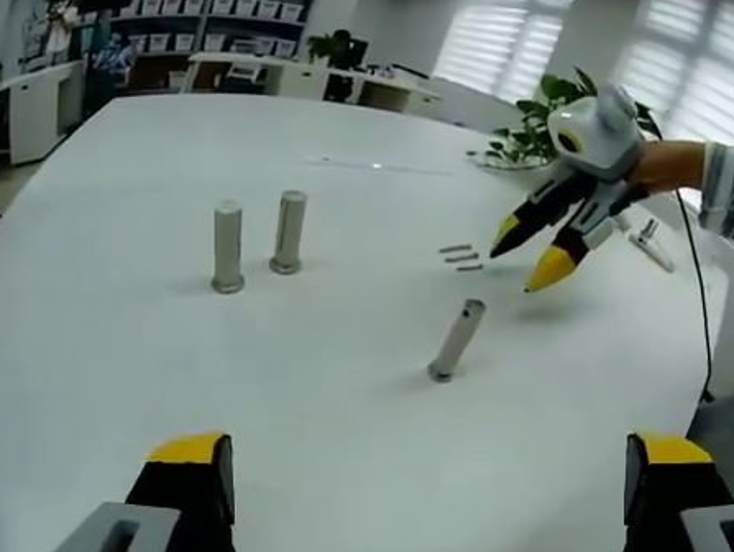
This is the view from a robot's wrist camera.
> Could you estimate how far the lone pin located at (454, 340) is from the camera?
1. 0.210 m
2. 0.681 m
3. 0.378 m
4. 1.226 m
1
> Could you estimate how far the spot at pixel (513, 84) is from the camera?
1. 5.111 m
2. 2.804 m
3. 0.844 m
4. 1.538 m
2
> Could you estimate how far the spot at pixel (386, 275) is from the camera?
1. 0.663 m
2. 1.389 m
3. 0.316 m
3
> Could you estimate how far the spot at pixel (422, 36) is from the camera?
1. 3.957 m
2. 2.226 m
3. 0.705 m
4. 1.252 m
1
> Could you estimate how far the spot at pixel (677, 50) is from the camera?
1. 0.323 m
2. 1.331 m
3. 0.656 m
2
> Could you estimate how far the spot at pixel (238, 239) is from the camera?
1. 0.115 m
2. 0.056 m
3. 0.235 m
3
